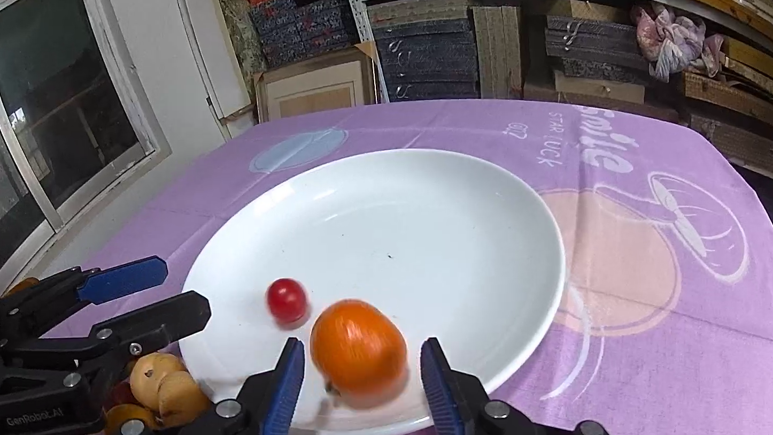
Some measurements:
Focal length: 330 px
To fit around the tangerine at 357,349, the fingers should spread five centimetres.
